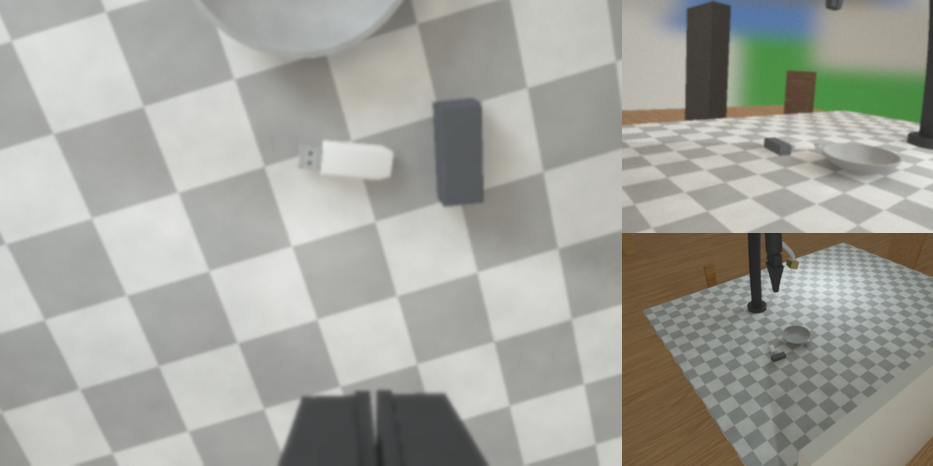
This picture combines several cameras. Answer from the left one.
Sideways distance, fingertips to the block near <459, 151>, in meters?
0.059 meters to the right

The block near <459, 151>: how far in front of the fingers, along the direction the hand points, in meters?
approximately 0.221 meters

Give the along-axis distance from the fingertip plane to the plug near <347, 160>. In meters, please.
approximately 0.227 meters

